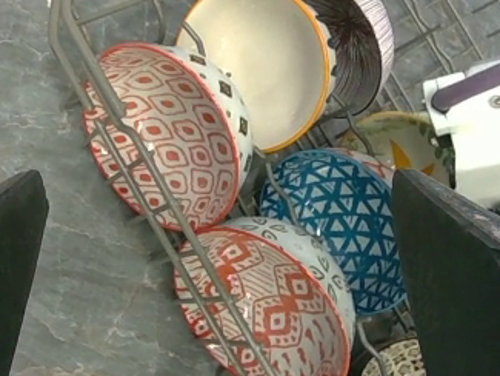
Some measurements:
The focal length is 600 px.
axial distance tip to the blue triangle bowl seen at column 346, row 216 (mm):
106
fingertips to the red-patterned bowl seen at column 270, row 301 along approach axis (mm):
50
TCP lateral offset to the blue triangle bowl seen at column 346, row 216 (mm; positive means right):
80
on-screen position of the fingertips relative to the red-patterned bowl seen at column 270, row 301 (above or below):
above
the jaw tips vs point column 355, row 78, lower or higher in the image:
lower
